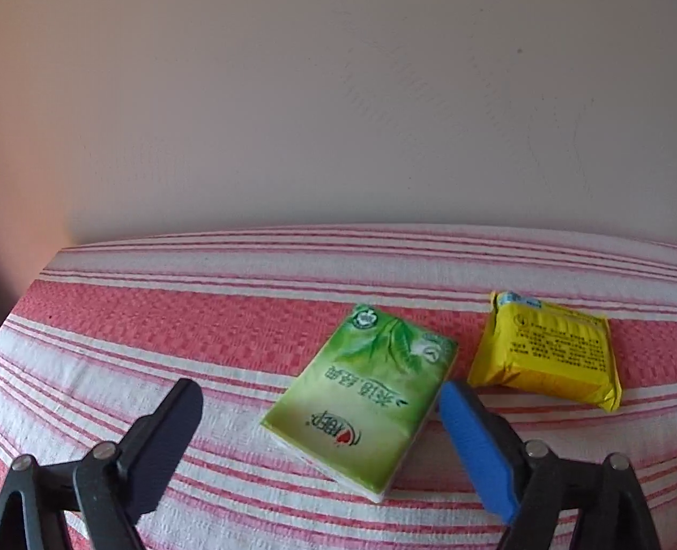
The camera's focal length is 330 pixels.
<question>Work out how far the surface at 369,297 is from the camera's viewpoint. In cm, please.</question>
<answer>It's about 18.8 cm away.</answer>
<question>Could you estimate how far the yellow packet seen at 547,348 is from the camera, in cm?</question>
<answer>That's 12.7 cm.</answer>
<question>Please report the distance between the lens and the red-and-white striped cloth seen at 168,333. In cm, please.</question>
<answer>It's 17.7 cm away.</answer>
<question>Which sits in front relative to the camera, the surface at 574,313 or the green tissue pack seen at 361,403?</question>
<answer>The green tissue pack seen at 361,403 is closer to the camera.</answer>
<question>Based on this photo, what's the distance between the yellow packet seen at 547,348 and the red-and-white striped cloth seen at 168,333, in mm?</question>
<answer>~206 mm</answer>
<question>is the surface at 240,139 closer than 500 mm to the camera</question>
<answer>yes</answer>
